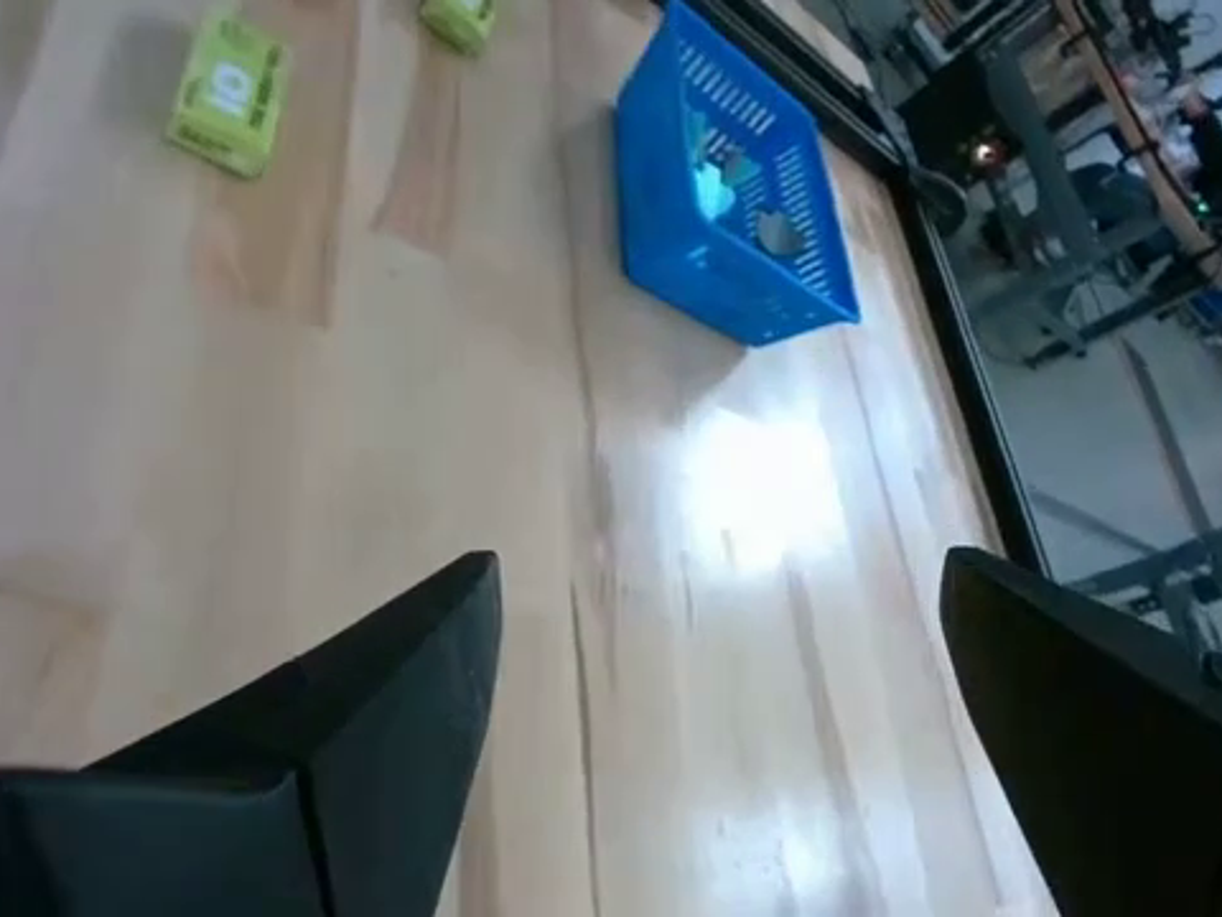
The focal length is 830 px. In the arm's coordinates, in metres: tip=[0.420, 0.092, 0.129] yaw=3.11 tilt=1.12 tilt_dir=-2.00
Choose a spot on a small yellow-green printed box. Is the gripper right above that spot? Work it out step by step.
Small yellow-green printed box: at (230, 92)
Going straight down, the gripper lands at: (336, 801)
Offset right in the image ≈ -0.088 m
Offset up in the image ≈ 0.184 m
Image right, in the arm's axes = (cos(yaw), sin(yaw)) = (cos(3.11), sin(3.11)) = (-1.000, 0.032)
Image up, in the arm's axes = (-sin(yaw), cos(yaw)) = (-0.032, -1.000)
Move = offset right * image right + offset up * image up = -0.088 * (-1.000, 0.032) + 0.184 * (-0.032, -1.000) = (0.082, -0.187) m
Target = tip + move = (0.420, 0.092) + (0.082, -0.187) = (0.502, -0.095) m
Length of the move = sqrt(0.082^2 + (-0.187)^2) = 0.204 m
Lined up (within 0.02 m)? 0.204 >= 0.02, so no
